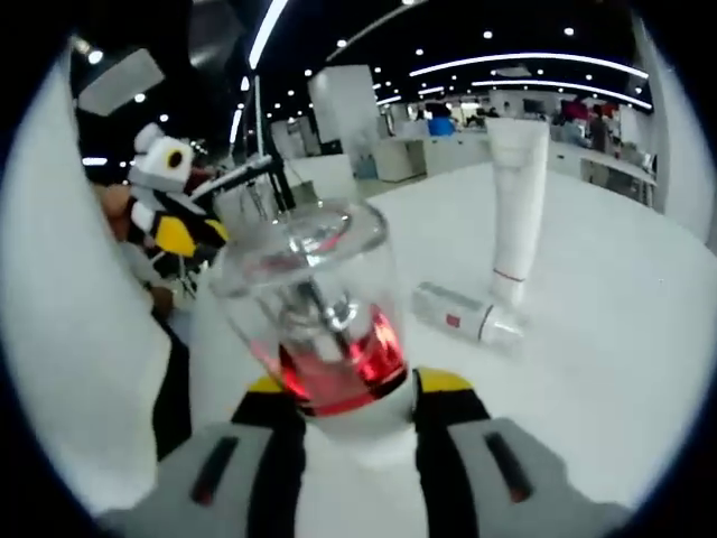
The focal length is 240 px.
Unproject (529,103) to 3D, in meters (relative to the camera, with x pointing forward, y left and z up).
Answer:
(3.048, -3.576, 3.442)

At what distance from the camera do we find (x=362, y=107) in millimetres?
3736

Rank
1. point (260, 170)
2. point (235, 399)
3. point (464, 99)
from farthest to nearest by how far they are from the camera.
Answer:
point (464, 99) > point (260, 170) > point (235, 399)

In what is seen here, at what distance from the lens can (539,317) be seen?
7.38 inches

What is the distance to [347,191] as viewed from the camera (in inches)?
81.26

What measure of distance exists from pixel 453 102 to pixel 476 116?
2.279 ft

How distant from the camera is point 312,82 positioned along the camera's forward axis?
3541 mm

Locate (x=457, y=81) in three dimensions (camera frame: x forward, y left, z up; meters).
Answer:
(3.946, -2.334, 4.438)

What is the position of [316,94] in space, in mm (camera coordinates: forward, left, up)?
(3664, 861, 3384)

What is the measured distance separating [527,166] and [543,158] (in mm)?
18

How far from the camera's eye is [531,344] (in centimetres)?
16.7

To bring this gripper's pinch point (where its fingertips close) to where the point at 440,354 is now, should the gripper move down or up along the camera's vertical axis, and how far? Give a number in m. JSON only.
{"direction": "down", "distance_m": 0.024}

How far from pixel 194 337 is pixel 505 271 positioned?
0.411 metres

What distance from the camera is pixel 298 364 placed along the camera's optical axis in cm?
6.4

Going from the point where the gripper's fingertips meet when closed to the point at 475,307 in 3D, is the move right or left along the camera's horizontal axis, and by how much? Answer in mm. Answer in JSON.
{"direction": "right", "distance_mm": 93}

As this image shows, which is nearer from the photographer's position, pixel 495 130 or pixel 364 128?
pixel 495 130

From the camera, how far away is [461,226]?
0.390 m

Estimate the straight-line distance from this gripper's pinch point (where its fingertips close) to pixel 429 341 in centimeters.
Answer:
9.8

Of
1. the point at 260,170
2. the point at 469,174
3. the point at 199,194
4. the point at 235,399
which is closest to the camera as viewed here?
the point at 235,399

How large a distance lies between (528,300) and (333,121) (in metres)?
4.572

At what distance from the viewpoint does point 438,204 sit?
0.505 meters

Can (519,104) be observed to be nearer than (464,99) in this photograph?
Yes

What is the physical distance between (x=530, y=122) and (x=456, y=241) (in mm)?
238

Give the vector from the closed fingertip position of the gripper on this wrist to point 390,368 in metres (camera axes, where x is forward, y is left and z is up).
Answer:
(-0.056, 0.001, 0.022)

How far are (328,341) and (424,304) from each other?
0.185 m

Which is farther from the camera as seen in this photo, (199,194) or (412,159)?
(412,159)

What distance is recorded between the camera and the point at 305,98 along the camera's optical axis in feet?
13.621
